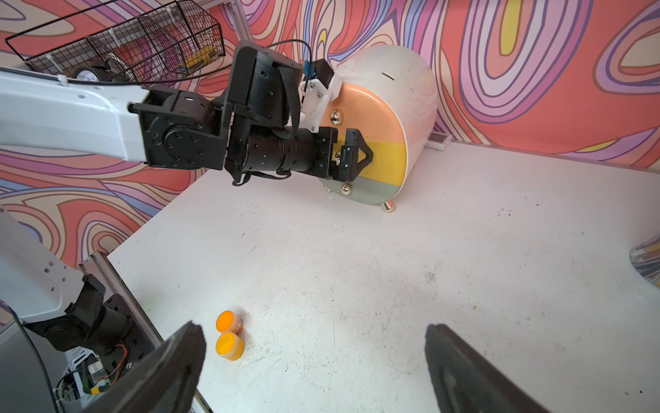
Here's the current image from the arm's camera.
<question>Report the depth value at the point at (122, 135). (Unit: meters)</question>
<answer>~0.223 meters</answer>
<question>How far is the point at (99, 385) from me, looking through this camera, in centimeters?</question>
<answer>~38.8 centimeters</answer>
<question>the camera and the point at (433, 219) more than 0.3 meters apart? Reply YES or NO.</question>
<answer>YES</answer>
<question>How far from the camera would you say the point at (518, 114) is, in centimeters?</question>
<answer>~51.4 centimeters</answer>
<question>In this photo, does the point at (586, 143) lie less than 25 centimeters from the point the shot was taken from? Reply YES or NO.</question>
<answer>NO</answer>
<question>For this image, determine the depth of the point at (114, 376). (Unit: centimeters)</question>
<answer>~39.2 centimeters</answer>
